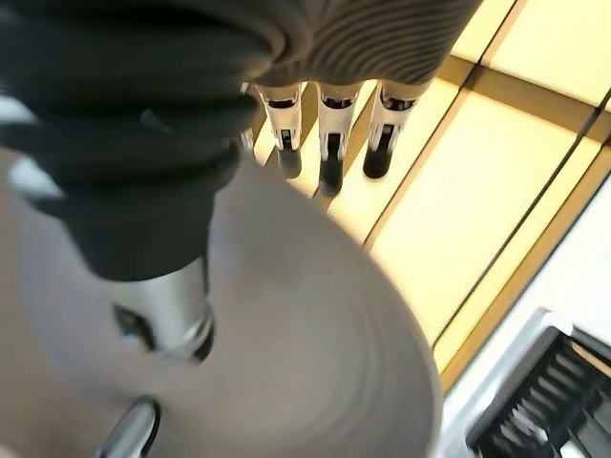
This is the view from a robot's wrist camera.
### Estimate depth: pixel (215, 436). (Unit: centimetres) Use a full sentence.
Relative to the camera, pixel (215, 436) sits at a depth of 16.2 cm.

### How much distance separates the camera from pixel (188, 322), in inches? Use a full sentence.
The z-distance from the camera to pixel (188, 322) is 3.7 in.

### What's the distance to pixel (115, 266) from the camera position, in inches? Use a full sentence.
The camera is separated from pixel (115, 266) by 2.6 in.

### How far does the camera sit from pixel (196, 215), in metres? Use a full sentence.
Along the camera's viewing axis, pixel (196, 215) is 0.067 m out.

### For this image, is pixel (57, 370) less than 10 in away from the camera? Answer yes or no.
Yes

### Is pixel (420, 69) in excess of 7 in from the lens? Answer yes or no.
No

